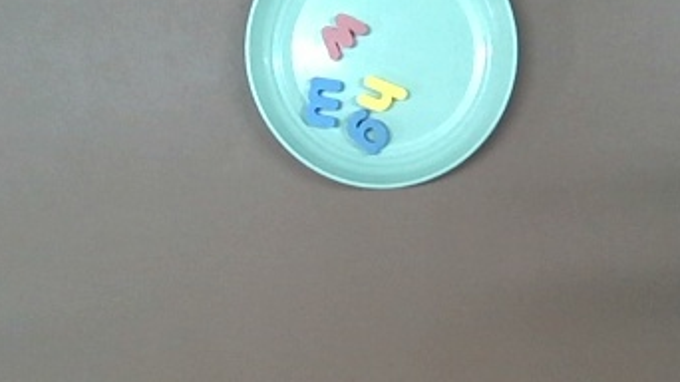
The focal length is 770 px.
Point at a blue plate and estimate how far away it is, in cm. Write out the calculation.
Position in the image: (382, 28)
Endpoints: (245, 49), (515, 49)
Size in the image = 515 - 245 = 270 px
Real size ≈ 19.9 cm
Depth = focal length * real size / size in the image = 770 * 19.9 / 270 = 56.8 cm
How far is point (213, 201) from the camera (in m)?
0.61
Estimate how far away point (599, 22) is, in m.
0.58
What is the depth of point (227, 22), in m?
0.59
